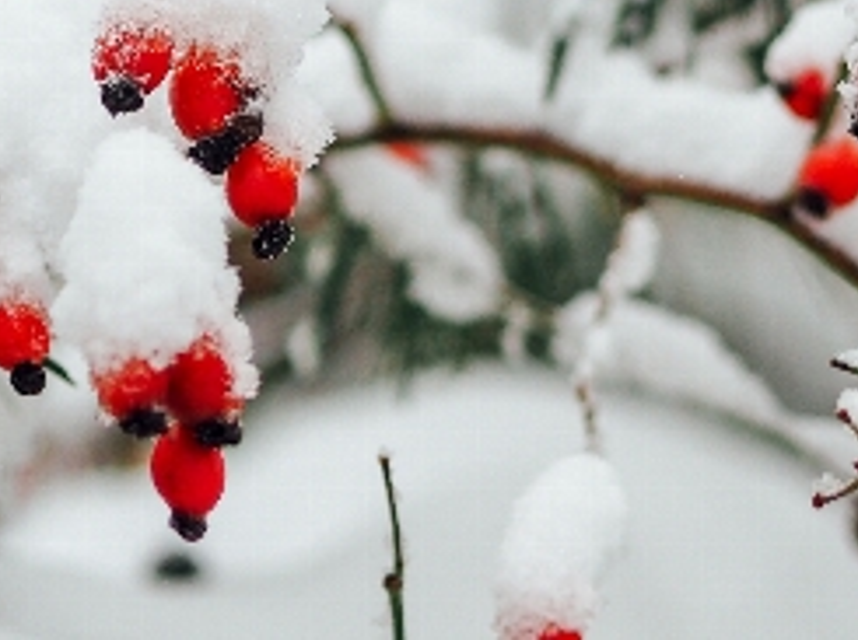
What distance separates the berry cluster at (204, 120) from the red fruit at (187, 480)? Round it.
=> 0.06 m
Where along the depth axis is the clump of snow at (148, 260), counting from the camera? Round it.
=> 0.36 m
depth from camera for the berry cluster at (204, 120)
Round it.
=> 0.37 m
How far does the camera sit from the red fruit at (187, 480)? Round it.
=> 0.37 m
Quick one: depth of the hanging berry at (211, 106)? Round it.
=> 0.37 m
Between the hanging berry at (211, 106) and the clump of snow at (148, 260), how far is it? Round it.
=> 0.03 m
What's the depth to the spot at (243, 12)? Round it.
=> 0.38 m
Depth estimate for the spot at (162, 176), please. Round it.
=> 0.37 m
